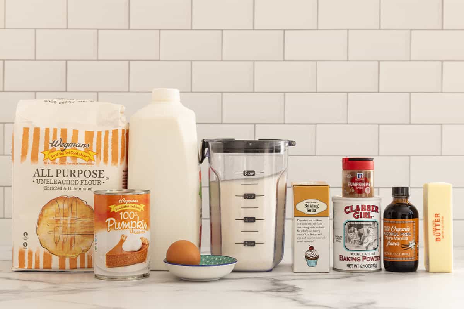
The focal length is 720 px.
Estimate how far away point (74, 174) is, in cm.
97.6
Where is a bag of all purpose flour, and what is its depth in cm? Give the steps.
Position in the image: (62, 178)
Edges: (41, 270), (81, 100)
Size in pixels = √((81 − 41)² + (270 − 100)²) = 175 px
Physical size ≈ 23.6 cm
Depth = focal length × physical size ÷ size in pixels = 720 × 23.6 ÷ 175 = 97.1 cm
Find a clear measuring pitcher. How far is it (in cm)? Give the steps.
Position in the image: (248, 200)
Edges: (244, 141), (252, 270)
Size in pixels = √((252 − 244)² + (270 − 141)²) = 129 px
Physical size ≈ 17.7 cm
Depth = focal length × physical size ÷ size in pixels = 720 × 17.7 ÷ 129 = 98.8 cm
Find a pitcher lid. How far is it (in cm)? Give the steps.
Position in the image: (244, 146)
Edges: (202, 146), (295, 144)
Size in pixels = √((295 − 202)² + (146 − 144)²) = 93 px
Physical size ≈ 12.8 cm
Depth = focal length × physical size ÷ size in pixels = 720 × 12.8 ÷ 93 = 99.1 cm
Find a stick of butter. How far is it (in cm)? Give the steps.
Position in the image: (438, 227)
Edges: (436, 182), (439, 271)
Size in pixels = √((439 − 436)² + (271 − 182)²) = 89 px
Physical size ≈ 11.9 cm
Depth = focal length × physical size ÷ size in pixels = 720 × 11.9 ÷ 89 = 96.3 cm
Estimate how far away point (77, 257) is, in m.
0.979
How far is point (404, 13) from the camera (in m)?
1.174
